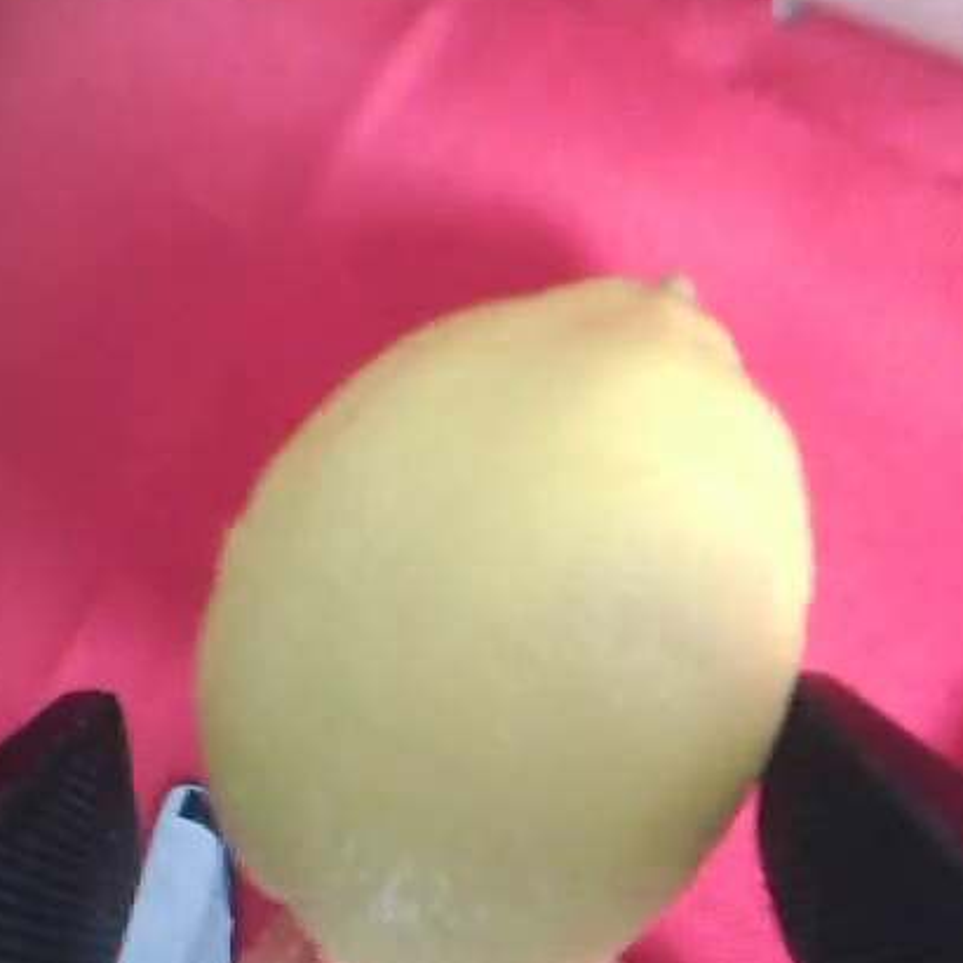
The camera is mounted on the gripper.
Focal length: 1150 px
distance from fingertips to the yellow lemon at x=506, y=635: 3 centimetres
